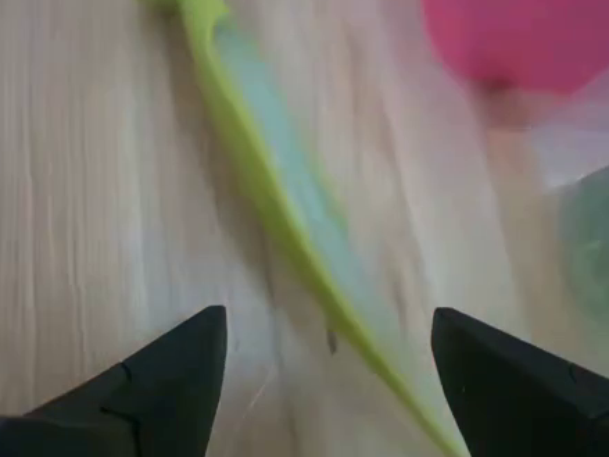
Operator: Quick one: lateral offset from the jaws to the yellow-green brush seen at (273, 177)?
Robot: Left: 1.4 cm
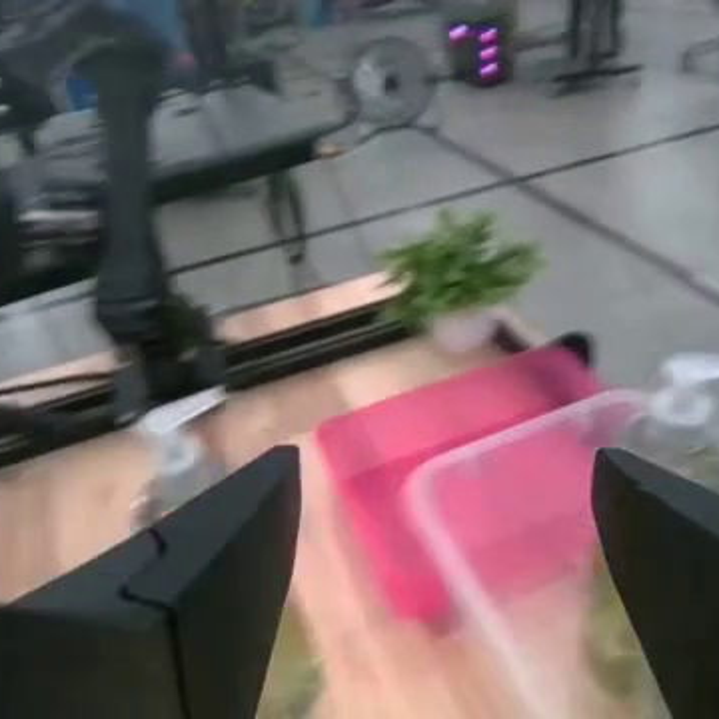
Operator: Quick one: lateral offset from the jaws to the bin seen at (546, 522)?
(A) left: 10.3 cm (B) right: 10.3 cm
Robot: B
